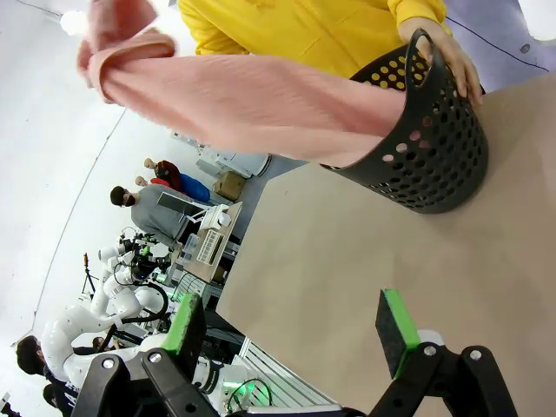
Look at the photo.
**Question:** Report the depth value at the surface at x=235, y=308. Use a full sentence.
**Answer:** The estimated depth of the surface at x=235, y=308 from the camera is 1.04 m.

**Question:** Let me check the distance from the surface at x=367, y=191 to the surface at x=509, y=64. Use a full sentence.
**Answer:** Measured point to point, the surface at x=367, y=191 and the surface at x=509, y=64 are 1.65 m apart.

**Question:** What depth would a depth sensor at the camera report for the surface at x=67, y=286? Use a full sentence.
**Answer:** From the lens, the surface at x=67, y=286 is about 3.84 m away.

